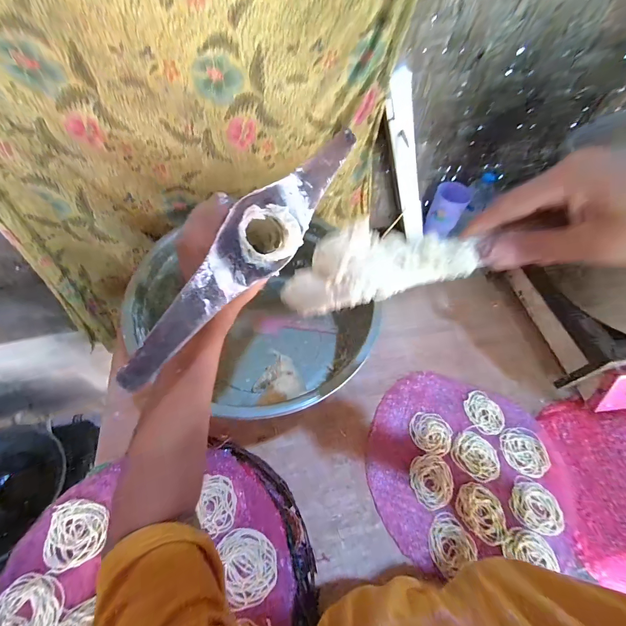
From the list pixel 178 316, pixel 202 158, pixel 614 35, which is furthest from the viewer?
pixel 614 35

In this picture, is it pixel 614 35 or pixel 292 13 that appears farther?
pixel 614 35

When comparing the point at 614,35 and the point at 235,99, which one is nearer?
the point at 235,99

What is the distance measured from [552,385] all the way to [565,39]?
713mm

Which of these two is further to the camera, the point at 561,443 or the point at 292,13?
the point at 561,443

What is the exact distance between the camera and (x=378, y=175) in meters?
0.822

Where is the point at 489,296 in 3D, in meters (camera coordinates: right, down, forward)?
(0.439, -0.040, 0.760)

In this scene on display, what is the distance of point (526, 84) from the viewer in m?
0.695

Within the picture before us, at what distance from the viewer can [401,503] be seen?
50.8 centimetres

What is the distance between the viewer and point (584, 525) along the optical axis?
49.8 cm

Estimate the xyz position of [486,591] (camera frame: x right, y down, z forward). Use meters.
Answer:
(0.153, 0.246, 0.271)

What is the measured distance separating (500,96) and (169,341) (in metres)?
0.890

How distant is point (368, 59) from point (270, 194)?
36.6 cm

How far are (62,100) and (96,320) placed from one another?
19.75 inches

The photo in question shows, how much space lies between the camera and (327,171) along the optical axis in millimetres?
313

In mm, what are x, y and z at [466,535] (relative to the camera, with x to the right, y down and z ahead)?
(243, 352, 485)

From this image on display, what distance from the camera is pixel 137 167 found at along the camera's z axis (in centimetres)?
53.7

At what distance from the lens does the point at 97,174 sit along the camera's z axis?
1.705ft

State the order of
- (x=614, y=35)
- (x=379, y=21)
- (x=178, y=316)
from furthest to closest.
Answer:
1. (x=614, y=35)
2. (x=379, y=21)
3. (x=178, y=316)

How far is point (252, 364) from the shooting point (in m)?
0.611

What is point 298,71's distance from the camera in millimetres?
471

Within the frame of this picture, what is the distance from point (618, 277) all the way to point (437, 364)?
32.7cm

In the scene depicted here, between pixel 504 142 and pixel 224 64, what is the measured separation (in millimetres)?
732
